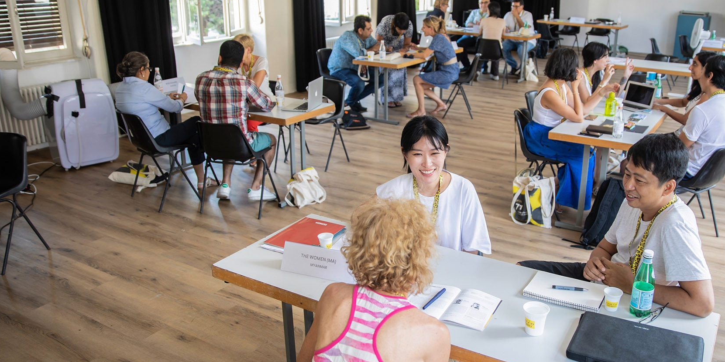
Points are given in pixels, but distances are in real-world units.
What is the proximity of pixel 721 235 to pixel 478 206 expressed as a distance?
2.52 m

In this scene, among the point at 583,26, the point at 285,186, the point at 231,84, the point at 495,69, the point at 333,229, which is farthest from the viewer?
the point at 583,26

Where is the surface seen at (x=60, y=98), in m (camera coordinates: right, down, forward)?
(-2.63, -0.72, 5.23)

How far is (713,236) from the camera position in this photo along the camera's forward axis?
399 cm

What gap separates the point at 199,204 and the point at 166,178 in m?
0.57

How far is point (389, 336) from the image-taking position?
57.1 inches

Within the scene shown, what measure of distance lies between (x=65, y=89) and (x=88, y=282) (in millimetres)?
2492

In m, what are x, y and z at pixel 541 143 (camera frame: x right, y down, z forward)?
(1.34, -0.28, 4.38)

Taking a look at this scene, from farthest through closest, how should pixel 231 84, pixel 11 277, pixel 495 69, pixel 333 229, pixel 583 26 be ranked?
pixel 583 26 > pixel 495 69 > pixel 231 84 > pixel 11 277 > pixel 333 229

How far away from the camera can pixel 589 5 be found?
12.5 metres

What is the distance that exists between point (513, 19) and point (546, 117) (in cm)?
632

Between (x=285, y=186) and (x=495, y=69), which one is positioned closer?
(x=285, y=186)

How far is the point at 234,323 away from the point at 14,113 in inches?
146

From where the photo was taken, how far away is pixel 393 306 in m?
1.49

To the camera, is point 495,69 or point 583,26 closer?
point 495,69

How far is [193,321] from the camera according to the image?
311cm

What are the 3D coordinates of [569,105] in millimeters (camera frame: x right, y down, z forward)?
(1557, -571, 4411)

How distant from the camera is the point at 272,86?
554 cm

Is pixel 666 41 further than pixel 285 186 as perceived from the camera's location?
Yes

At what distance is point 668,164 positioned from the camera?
6.55 ft

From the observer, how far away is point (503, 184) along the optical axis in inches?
198

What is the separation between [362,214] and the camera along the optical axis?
158 cm

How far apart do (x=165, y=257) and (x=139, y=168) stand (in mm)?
1385
